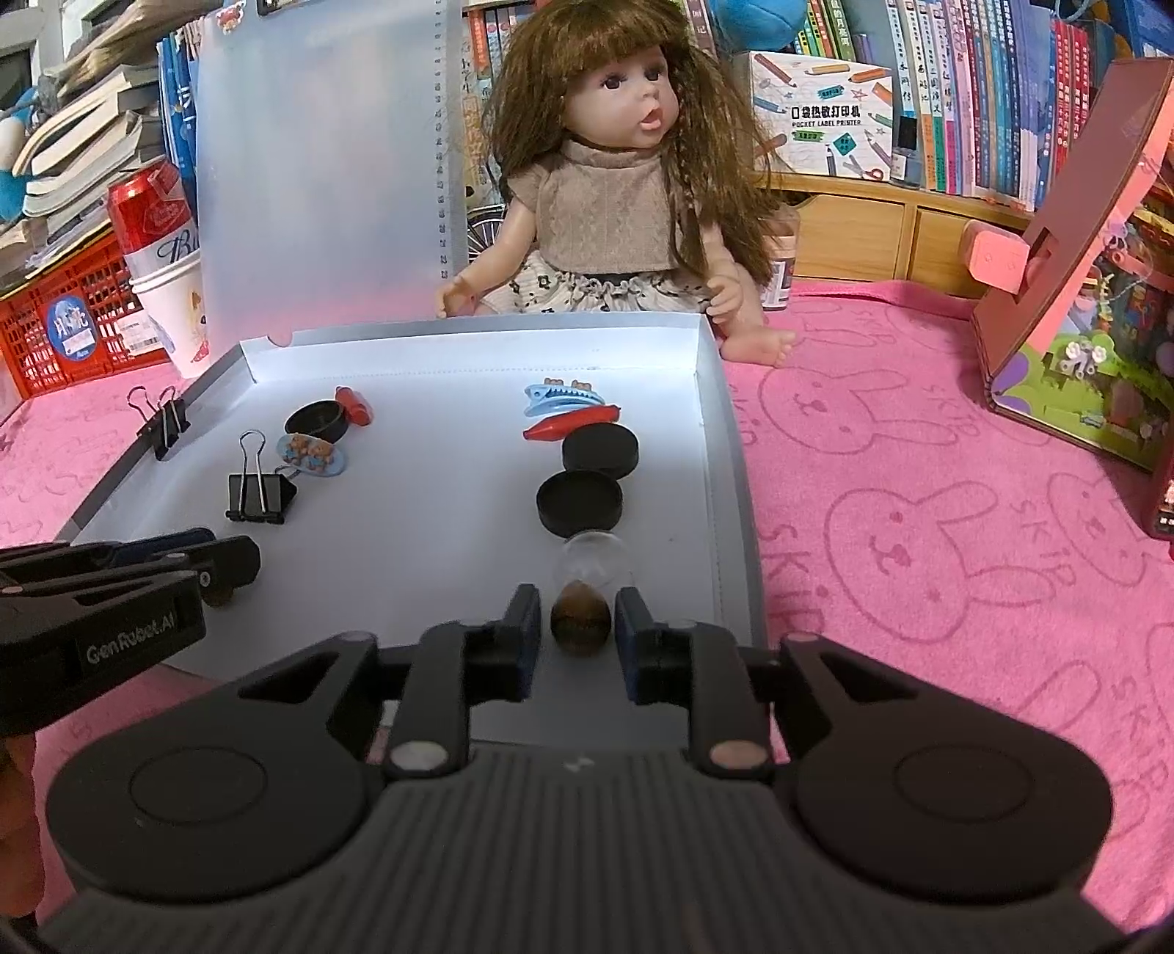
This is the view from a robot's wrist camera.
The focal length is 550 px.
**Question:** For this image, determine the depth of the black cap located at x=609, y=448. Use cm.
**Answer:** 23.4 centimeters

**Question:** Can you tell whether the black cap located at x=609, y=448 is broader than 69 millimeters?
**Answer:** Nope

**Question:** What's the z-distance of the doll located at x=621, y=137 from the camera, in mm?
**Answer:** 262 millimeters

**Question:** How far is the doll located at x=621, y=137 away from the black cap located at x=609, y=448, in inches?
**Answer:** 7.0 inches

